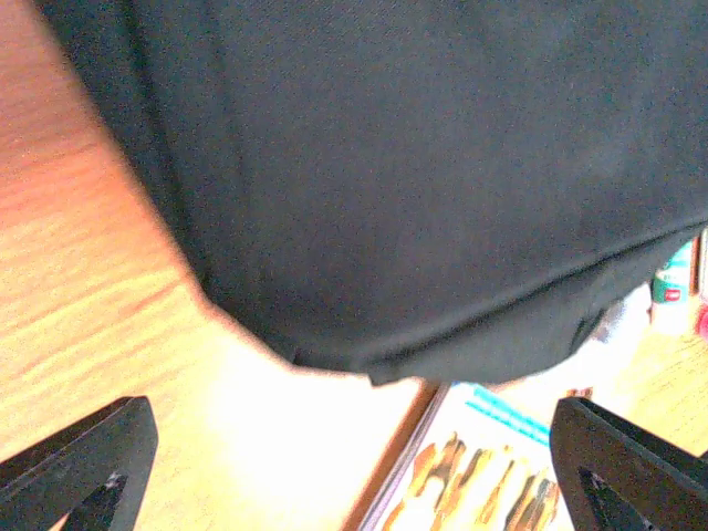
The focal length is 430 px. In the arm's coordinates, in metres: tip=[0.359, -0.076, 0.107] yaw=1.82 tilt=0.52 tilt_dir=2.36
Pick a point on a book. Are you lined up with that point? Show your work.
Book: pixel (472, 469)
Going straight down, the gripper lands at: (315, 382)
Error right in the image ≈ 0.115 m
Error up in the image ≈ -0.100 m
Image right, in the arm's axes = (cos(yaw), sin(yaw)) = (cos(1.82), sin(1.82)) = (-0.247, 0.969)
Image up, in the arm's axes = (-sin(yaw), cos(yaw)) = (-0.969, -0.247)
Move = error right * image right + error up * image up = 0.115 * (-0.247, 0.969) + (-0.100) * (-0.969, -0.247) = (0.068, 0.136) m
Goal = tip + move = (0.359, -0.076) + (0.068, 0.136) = (0.427, 0.060) m
Length of the move = sqrt(0.068^2 + 0.136^2) = 0.152 m
Lined up (within 0.02 m)? 0.152 >= 0.02, so no
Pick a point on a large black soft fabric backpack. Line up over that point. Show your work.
Large black soft fabric backpack: pixel (422, 188)
Going straight down, the gripper lands at: (315, 382)
Error right in the image ≈ 0.037 m
Error up in the image ≈ 0.052 m
Image right, in the arm's axes = (cos(yaw), sin(yaw)) = (cos(1.82), sin(1.82)) = (-0.247, 0.969)
Image up, in the arm's axes = (-sin(yaw), cos(yaw)) = (-0.969, -0.247)
Move = error right * image right + error up * image up = 0.037 * (-0.247, 0.969) + 0.052 * (-0.969, -0.247) = (-0.060, 0.023) m
Goal = tip + move = (0.359, -0.076) + (-0.060, 0.023) = (0.299, -0.053) m
Length of the move = sqrt((-0.060)^2 + 0.023^2) = 0.064 m
Lined up to begin with (within 0.02 m)? 0.064 >= 0.02, so no
